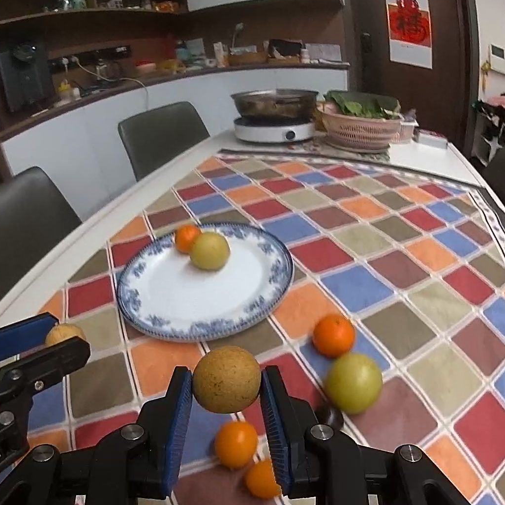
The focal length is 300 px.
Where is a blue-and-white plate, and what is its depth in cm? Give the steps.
Position in the image: (170, 300)
Edges: (119, 308), (291, 257)
Span in pixels = sqrt((291 - 119)^2 + (308 - 257)^2) = 179 px
True span: about 21.3 cm
Distance from the camera = focal length * true span / span in pixels = 300 * 21.3 / 179 = 35.7 cm
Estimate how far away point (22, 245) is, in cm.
73.1
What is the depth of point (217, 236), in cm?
36.3
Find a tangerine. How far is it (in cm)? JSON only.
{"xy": [334, 331], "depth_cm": 25.5}
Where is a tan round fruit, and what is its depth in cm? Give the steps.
Position in the image: (225, 384)
Edges: (226, 346), (226, 413)
Span in pixels = 413 - 346 = 67 px
True span: about 2.6 cm
Distance from the camera = focal length * true span / span in pixels = 300 * 2.6 / 67 = 11.6 cm
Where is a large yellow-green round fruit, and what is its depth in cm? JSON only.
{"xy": [353, 382], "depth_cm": 20.6}
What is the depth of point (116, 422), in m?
0.244
